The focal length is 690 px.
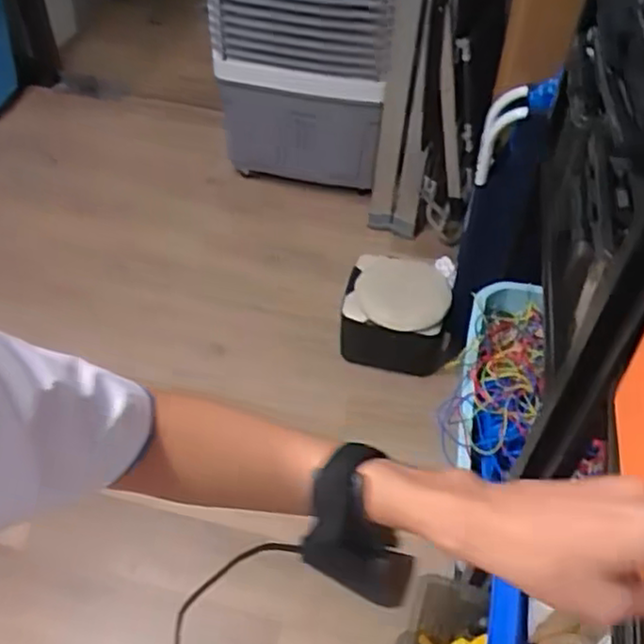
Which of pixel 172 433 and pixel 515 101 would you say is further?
pixel 515 101

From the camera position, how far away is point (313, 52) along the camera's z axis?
6.624ft

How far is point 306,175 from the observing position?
88.96 inches

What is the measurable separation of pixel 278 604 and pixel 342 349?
696 millimetres

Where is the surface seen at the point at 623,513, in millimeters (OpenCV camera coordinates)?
(151, 96, 343)

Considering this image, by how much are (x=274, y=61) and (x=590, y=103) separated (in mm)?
1239

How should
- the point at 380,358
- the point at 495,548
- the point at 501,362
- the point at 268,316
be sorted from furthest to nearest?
1. the point at 268,316
2. the point at 380,358
3. the point at 501,362
4. the point at 495,548

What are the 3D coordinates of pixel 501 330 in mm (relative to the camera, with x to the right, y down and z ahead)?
(392, 20, 1498)

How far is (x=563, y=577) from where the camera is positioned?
337mm

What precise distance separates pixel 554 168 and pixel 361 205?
3.185 feet

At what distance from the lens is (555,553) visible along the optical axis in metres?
0.339

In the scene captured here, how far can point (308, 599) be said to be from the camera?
4.826ft

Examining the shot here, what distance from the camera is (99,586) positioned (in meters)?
1.535

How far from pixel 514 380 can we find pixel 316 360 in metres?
0.751

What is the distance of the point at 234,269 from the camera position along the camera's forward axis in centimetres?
220.6

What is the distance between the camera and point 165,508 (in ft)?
5.318

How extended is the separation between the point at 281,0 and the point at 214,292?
880mm

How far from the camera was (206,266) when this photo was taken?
86.90 inches

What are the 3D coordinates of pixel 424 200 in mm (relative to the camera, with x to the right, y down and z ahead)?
(322, -385, 2163)

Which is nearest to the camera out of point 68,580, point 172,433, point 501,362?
point 172,433

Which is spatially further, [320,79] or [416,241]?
[416,241]

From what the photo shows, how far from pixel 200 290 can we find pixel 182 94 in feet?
2.938

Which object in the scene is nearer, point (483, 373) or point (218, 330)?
point (483, 373)
